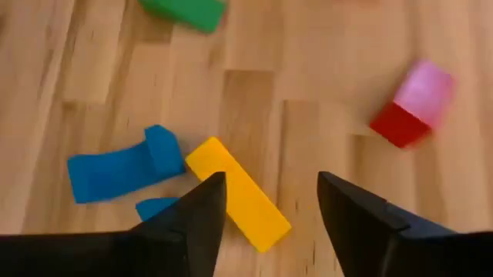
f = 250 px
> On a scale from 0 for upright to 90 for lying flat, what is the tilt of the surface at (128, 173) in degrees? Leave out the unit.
72
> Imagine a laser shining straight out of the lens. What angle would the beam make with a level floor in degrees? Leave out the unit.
78
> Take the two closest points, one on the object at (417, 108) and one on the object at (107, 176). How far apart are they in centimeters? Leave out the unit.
12.5
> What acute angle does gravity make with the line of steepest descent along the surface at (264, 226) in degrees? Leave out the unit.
87
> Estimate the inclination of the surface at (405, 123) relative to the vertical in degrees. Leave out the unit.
22
